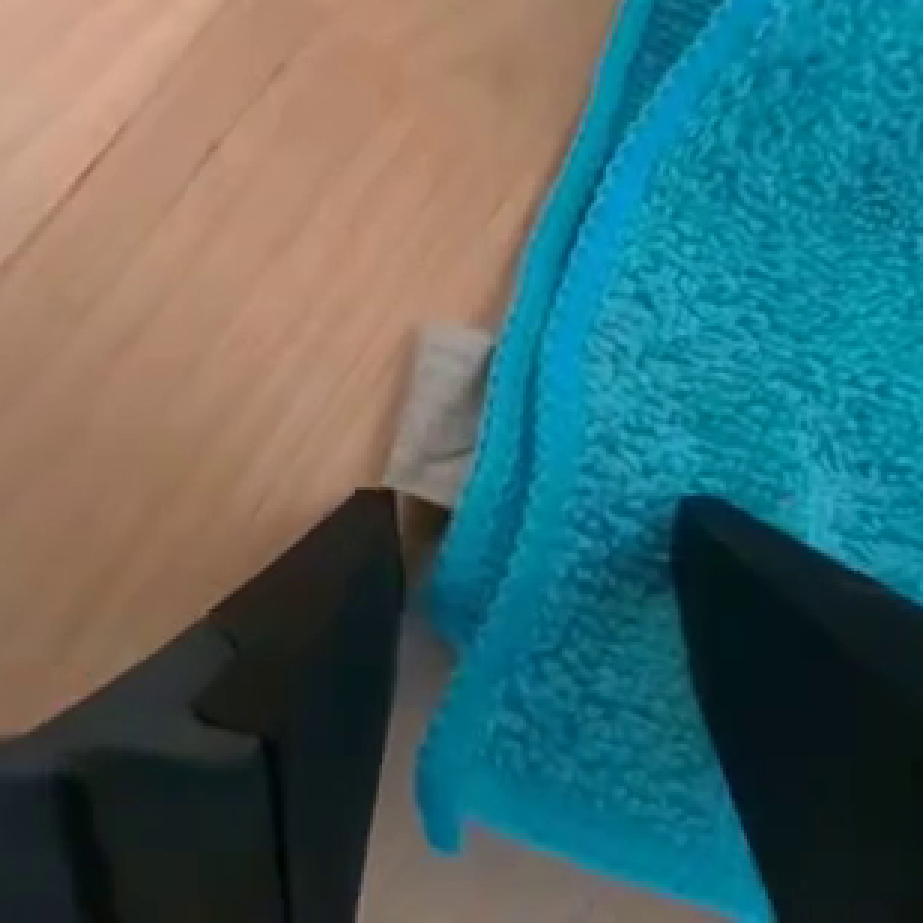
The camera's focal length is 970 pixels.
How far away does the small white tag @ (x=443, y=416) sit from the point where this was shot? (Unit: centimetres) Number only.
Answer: 10.5
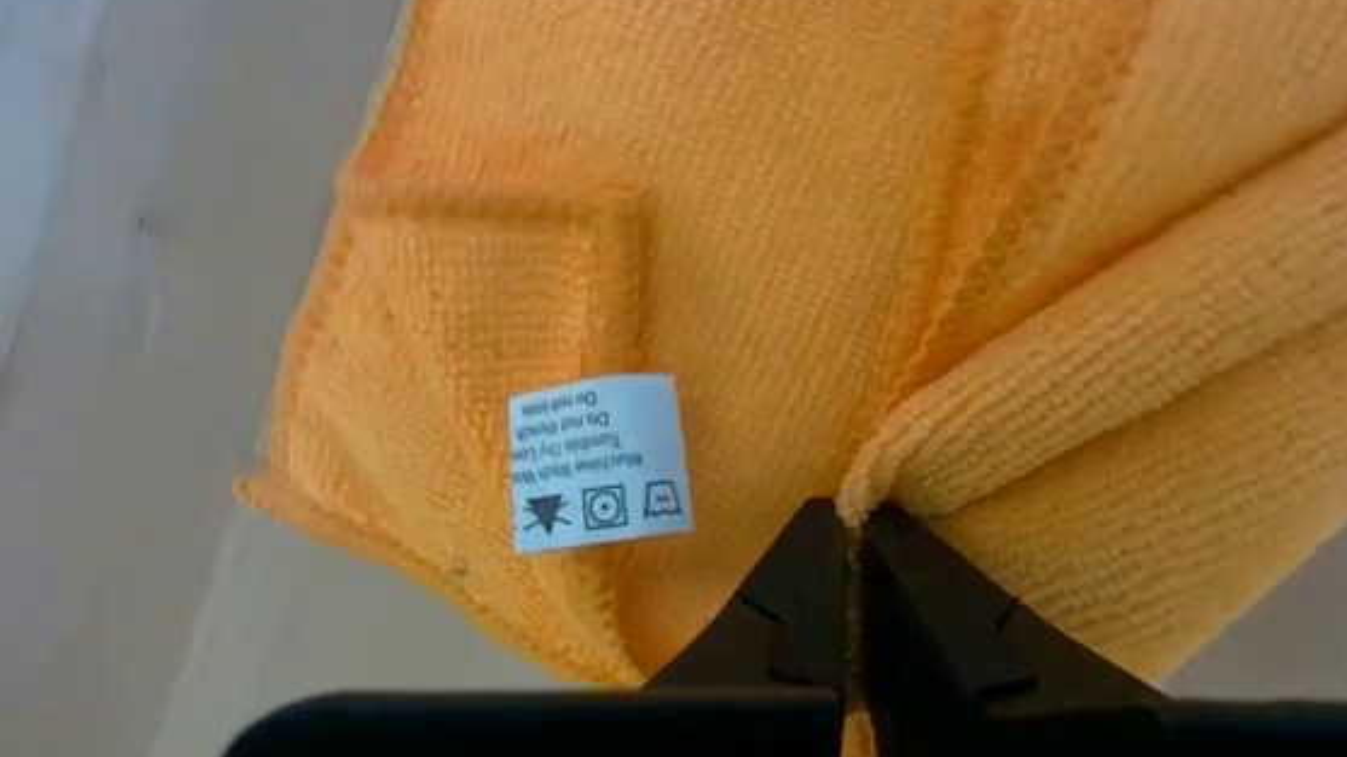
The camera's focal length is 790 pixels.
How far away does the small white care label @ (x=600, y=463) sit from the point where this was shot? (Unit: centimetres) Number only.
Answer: 10.7
